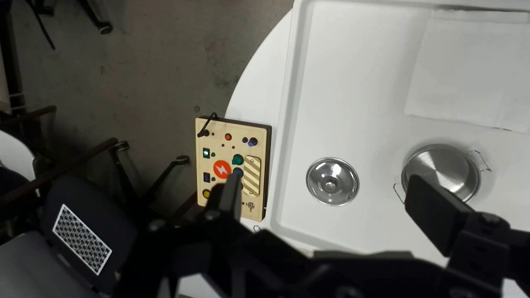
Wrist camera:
Is the breadth of the lid seen at x=332, y=179 smaller than 5.1 inches?
Answer: Yes.
In this picture, how far from the camera is the wooden button board (inches)? Round it.
Answer: 23 inches.
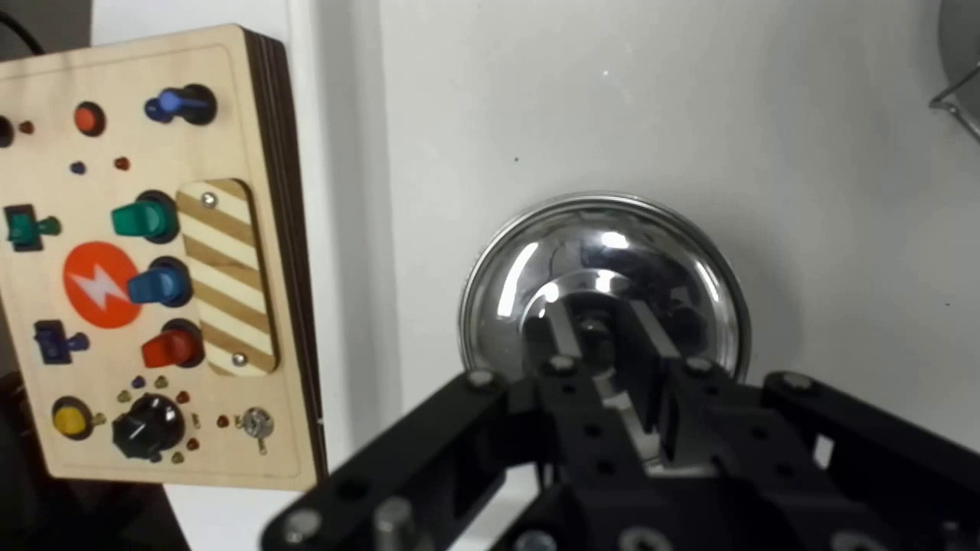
Is the breadth of the small knob seen at x=148, y=429 smaller than 0.6 inches?
Answer: No.
In this picture, how far from the camera is the small knob seen at x=148, y=429 (inches)? Round it.
Answer: 10 inches.
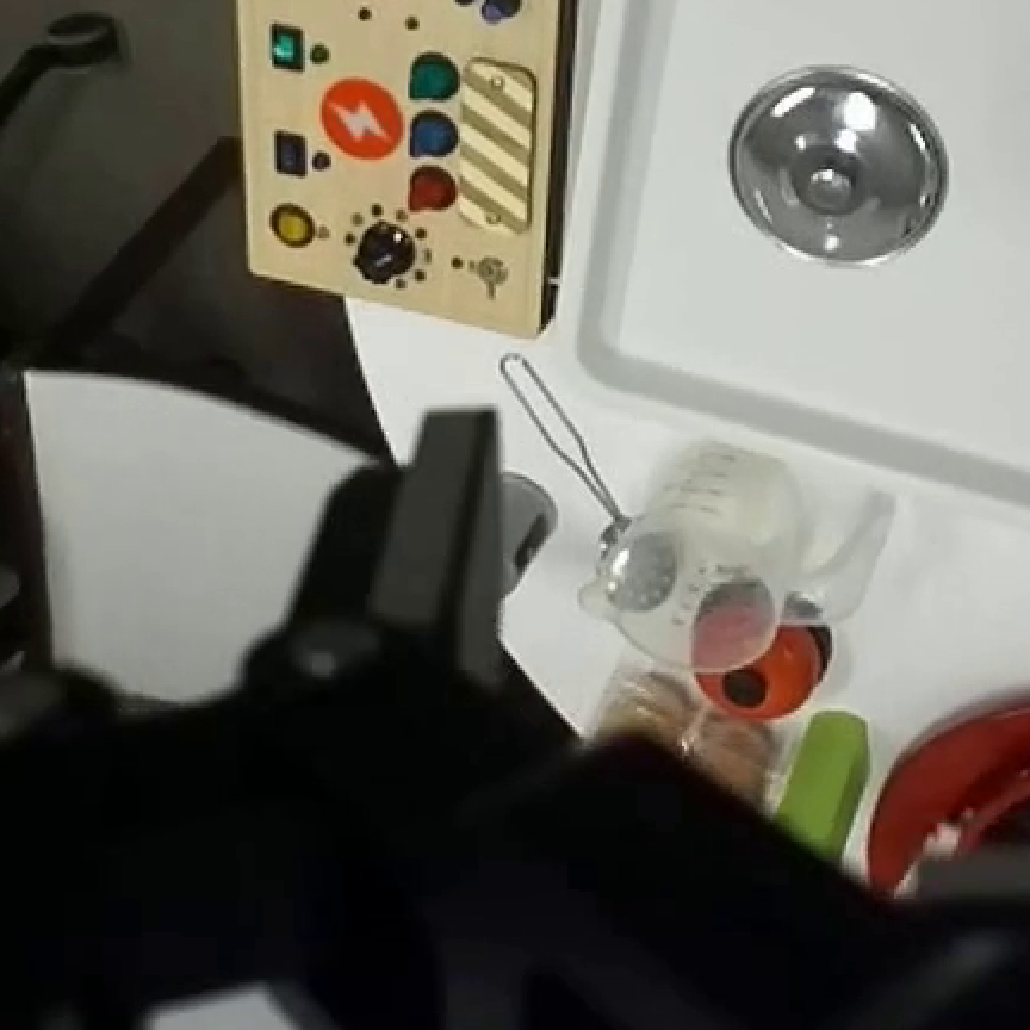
In this picture, how far from the camera is the lid seen at x=833, y=134 (inches)? Round it.
Answer: 29 inches.
